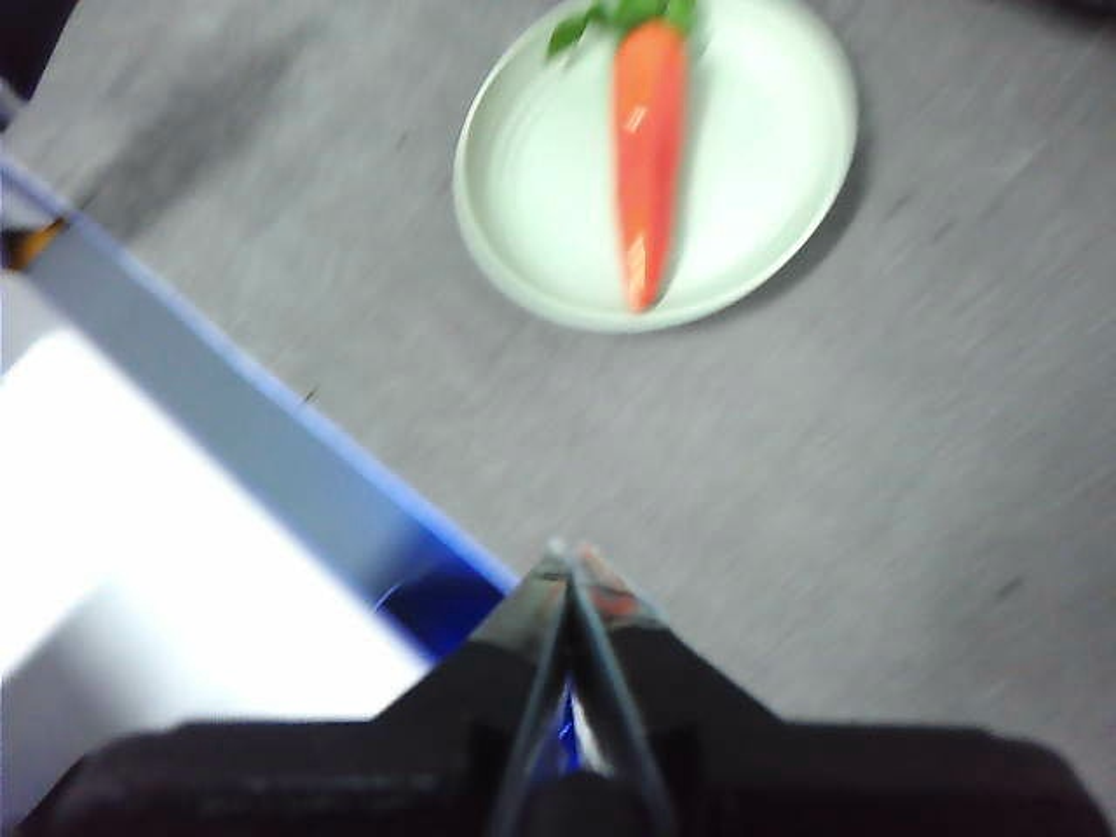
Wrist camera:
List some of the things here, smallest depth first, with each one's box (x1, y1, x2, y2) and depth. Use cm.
1. orange toy carrot: [549, 0, 694, 312]; 39.5 cm
2. light green plate: [453, 0, 856, 331]; 40.9 cm

